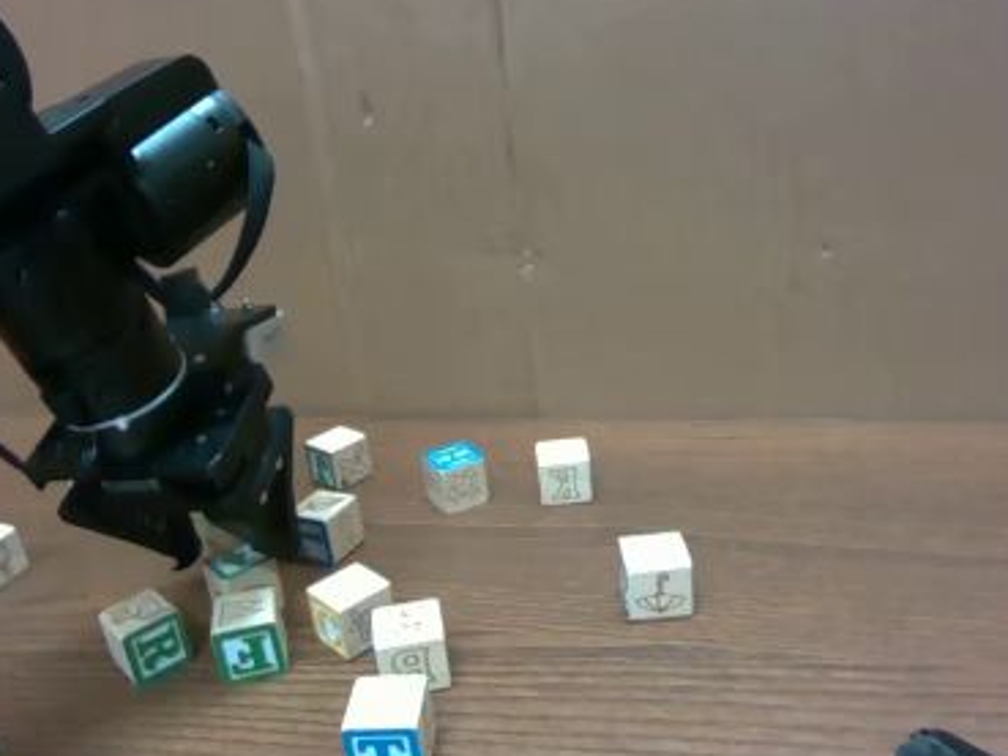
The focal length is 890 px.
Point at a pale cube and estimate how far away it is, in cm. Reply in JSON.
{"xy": [651, 555], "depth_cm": 41.1}
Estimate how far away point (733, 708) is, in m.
0.358
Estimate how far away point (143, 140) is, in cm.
33.1
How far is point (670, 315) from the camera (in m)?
0.586
